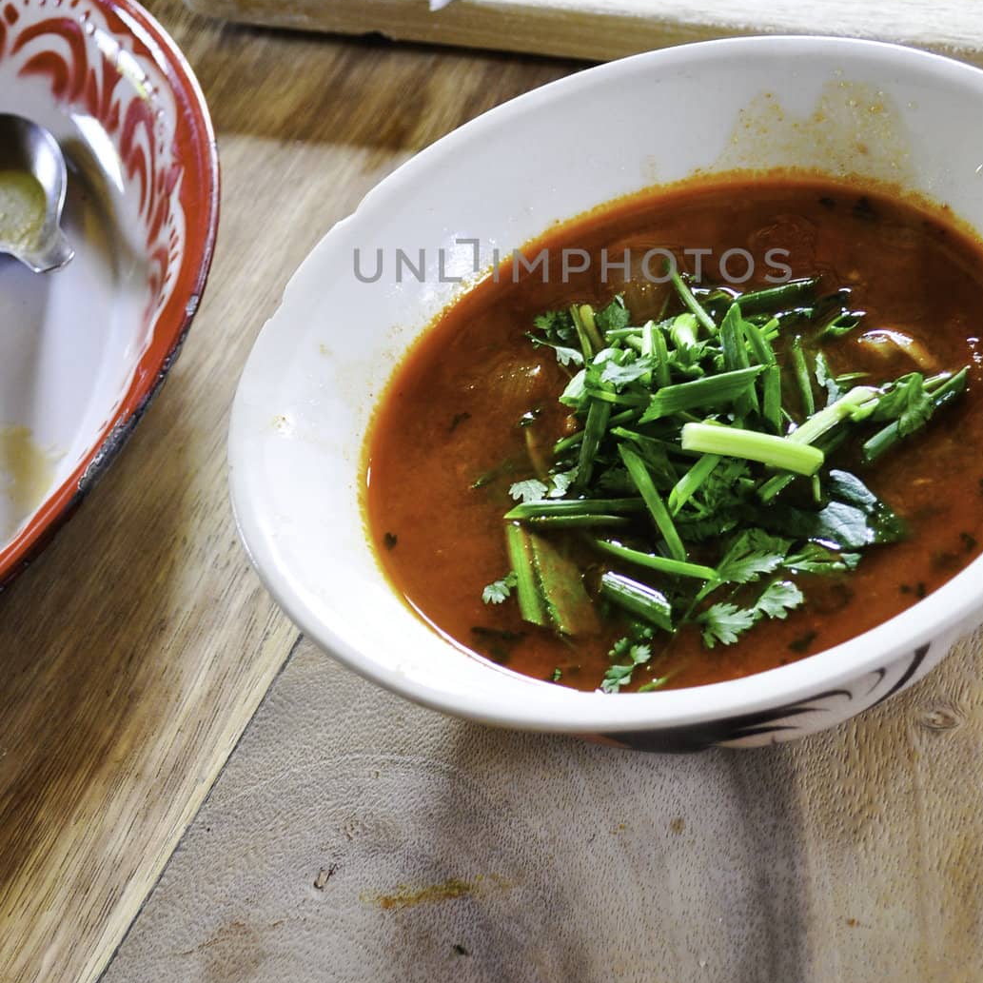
Prompt: Work out how far the red soup broth is from the camera's viewpoint. Measure in metres. Reply in plain English.
Response: I'd estimate 0.424 m.

Prompt: Guess how far the surface at x=212, y=592 is from the lens. Measure in metres. Reply in plain English.
Response: Roughly 0.444 m from the viewpoint.

Prompt: Calculate the distance from the red soup broth located at x=517, y=407 to the cilantro leaf located at x=844, y=517. Measure in metres. Reply in plain English.
Response: Roughly 0.073 m in a straight line.

Prompt: If I'm looking through this camera, how far away is the chopped cilantro garnish located at x=703, y=468? Measure in metres. Reply in plain English.
Response: Roughly 0.384 m from the viewpoint.

Prompt: Does the cilantro leaf located at x=844, y=517 lie beyond 0.23 m of the camera? True or false?
Response: True.

Prompt: The surface at x=487, y=799 to the chopped cilantro garnish located at x=703, y=468, how far? Measure in metres. Reply in plain English.
Response: roughly 0.077 m

Prompt: Based on this photo, what's the distance between the surface at x=557, y=352 and the surface at x=212, y=592? Measure in metres. Reply in plain English.
Response: Estimated: 0.090 m.

